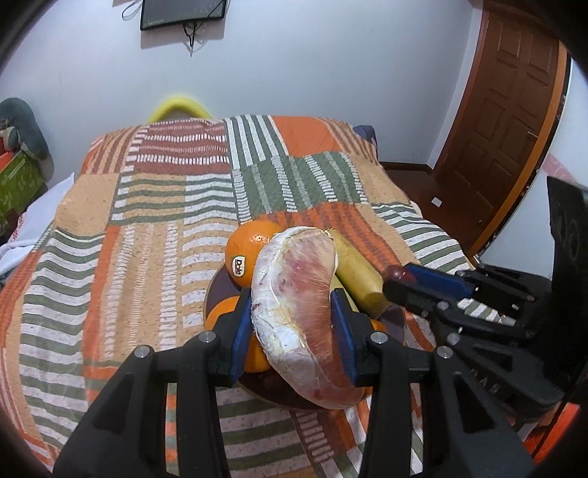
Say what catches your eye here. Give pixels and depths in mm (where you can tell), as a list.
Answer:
- wooden door (515, 110)
- striped patchwork blanket (146, 220): 259 mm
- plastic-wrapped pink pomelo wedge (297, 301): 105 mm

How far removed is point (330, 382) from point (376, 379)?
37mm

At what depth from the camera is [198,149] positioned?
37.4 centimetres

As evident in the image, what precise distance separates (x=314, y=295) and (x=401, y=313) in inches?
5.79

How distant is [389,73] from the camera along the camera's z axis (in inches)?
43.48

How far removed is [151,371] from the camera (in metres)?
0.055

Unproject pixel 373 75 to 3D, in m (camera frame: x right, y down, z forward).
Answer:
(0.500, -1.023, 1.104)

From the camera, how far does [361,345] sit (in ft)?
0.243

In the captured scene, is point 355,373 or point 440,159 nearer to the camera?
point 355,373

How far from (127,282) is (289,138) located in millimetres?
374

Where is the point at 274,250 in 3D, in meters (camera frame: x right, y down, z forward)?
(-0.011, 0.007, 0.119)

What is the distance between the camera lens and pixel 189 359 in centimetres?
6.3

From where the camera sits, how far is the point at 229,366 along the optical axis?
67 millimetres

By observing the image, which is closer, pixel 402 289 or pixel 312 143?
pixel 402 289

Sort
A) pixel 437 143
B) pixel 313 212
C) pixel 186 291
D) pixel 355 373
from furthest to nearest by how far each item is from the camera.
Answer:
pixel 437 143 → pixel 313 212 → pixel 186 291 → pixel 355 373

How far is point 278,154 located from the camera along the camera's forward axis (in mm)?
386

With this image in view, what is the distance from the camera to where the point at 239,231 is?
0.201m

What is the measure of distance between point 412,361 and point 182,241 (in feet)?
0.847
